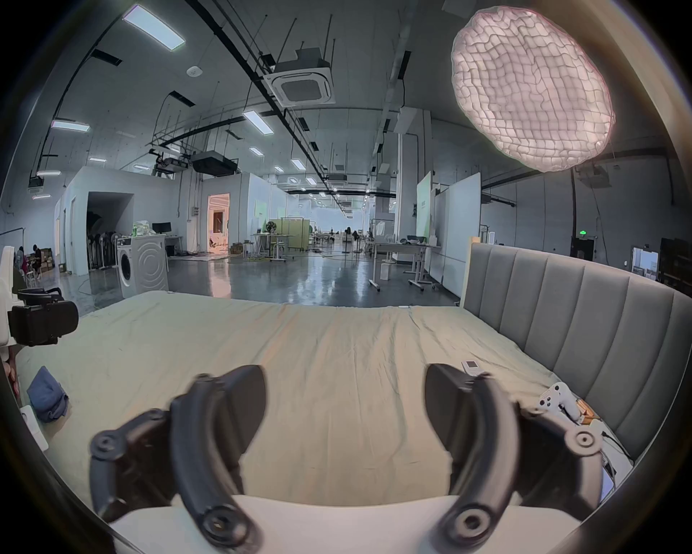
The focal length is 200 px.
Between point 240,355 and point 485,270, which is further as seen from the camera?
point 485,270

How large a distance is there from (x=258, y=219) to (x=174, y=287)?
4.758 metres

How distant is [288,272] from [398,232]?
3362 mm

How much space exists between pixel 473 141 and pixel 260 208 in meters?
8.316

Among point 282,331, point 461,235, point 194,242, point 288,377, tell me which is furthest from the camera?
point 194,242

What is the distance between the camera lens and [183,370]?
15.53 inches

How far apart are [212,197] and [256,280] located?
5308 millimetres

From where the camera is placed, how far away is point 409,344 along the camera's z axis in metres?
0.642

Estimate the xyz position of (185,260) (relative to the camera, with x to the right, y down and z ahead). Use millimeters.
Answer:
(-5040, -509, 5115)

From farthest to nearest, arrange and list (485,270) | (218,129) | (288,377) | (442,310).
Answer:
(218,129) → (442,310) → (485,270) → (288,377)

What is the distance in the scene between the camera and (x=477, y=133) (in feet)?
16.654

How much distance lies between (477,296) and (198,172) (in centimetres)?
844.3

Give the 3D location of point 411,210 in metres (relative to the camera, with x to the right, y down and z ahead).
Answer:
(1.897, -1.942, 5.608)

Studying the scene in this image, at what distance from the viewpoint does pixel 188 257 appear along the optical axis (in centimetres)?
561.0

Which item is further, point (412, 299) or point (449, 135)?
point (449, 135)

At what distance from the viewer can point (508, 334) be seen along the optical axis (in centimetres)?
60.9

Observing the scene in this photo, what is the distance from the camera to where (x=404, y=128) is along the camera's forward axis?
384.8 centimetres

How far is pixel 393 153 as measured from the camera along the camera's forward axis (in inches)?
244.36

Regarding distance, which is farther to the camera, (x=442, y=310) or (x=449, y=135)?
(x=449, y=135)

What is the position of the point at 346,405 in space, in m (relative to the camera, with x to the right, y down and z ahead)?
(0.001, 0.274, 0.382)

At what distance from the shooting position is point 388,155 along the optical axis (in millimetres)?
6292

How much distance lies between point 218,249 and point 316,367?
305.06 inches

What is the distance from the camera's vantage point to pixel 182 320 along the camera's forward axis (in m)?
0.662
